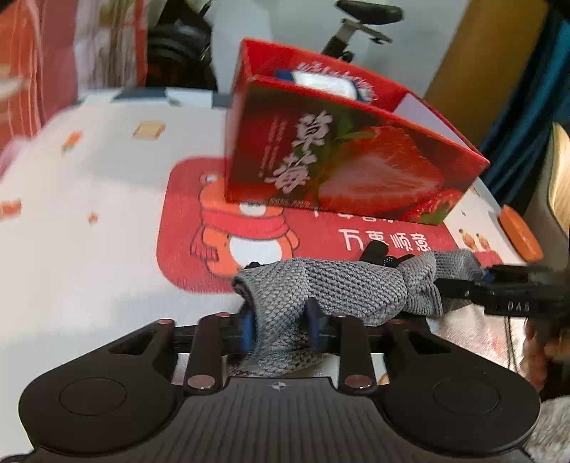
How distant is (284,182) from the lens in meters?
0.252

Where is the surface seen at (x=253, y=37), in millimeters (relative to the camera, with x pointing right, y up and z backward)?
(-100, 746, -769)

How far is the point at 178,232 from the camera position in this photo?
0.225 metres

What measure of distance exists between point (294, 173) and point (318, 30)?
109.7cm

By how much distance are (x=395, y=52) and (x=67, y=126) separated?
3.622 feet

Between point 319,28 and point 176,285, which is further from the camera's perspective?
point 319,28

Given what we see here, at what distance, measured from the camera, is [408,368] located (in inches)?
2.40

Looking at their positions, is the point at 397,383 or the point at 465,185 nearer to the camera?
the point at 397,383

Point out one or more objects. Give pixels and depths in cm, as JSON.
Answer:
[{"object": "strawberry box", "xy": [342, 157], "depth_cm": 23.4}, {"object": "mat", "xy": [89, 249], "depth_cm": 18.6}]

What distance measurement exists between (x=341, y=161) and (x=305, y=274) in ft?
0.449

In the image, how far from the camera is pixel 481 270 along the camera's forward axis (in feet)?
0.716

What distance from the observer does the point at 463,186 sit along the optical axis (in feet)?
0.928

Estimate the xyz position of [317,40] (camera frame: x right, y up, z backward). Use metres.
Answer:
(0.167, 0.894, -0.932)

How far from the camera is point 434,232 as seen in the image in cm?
33.6

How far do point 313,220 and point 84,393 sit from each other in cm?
25.8

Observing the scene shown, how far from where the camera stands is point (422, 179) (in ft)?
0.873

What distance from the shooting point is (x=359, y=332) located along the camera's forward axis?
3.46 inches

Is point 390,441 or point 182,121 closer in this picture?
point 390,441
